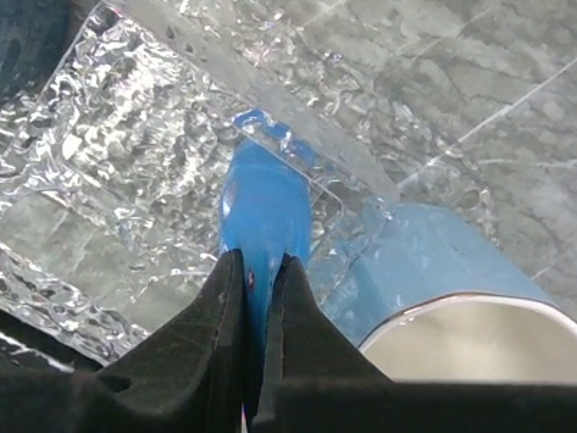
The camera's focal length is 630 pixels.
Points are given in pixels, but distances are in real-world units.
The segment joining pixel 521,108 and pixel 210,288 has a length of 19.3 centimetres.
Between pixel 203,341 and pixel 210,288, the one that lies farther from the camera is pixel 210,288.
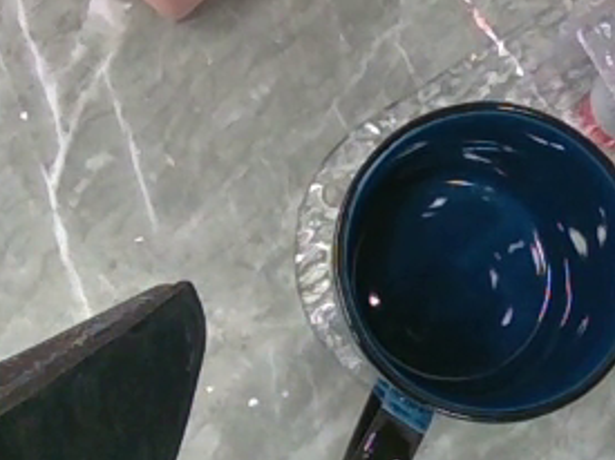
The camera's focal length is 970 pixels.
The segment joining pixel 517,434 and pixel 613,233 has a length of 10.4 centimetres.
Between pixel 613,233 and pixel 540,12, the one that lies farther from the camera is pixel 540,12.
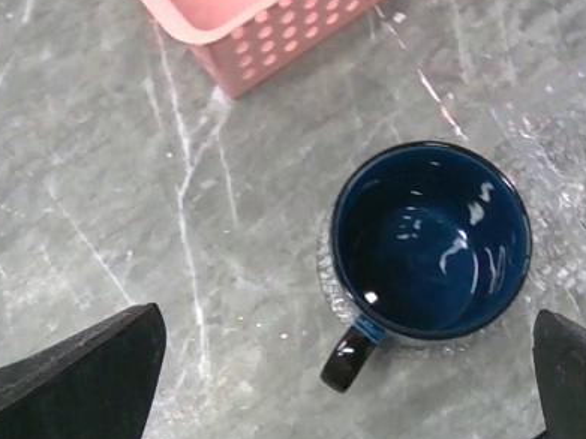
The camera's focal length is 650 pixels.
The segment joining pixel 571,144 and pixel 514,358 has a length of 13.4 centimetres.
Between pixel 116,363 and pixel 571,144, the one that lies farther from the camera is pixel 571,144.
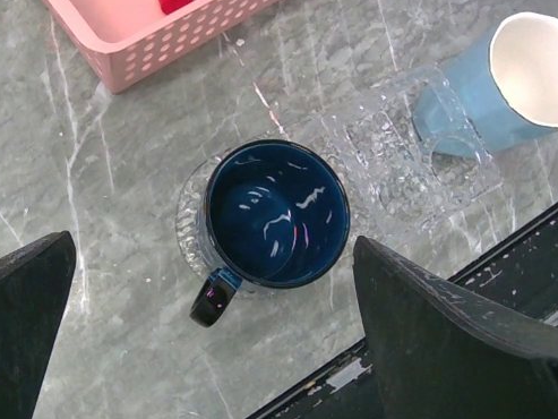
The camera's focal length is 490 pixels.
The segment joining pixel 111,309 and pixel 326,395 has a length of 16.7 centimetres.
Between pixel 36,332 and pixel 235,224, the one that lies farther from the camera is pixel 235,224.
